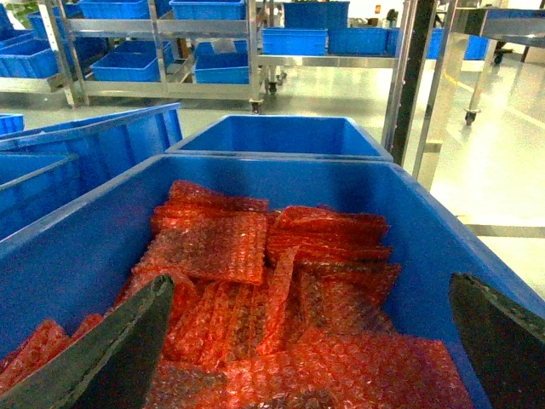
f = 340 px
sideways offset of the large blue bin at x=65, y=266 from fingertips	Left by 18.8 cm.
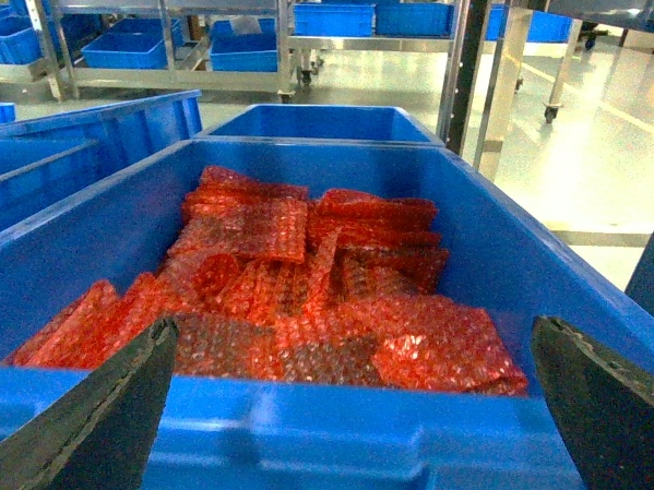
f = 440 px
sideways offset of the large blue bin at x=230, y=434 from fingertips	Left by 3.4 cm.
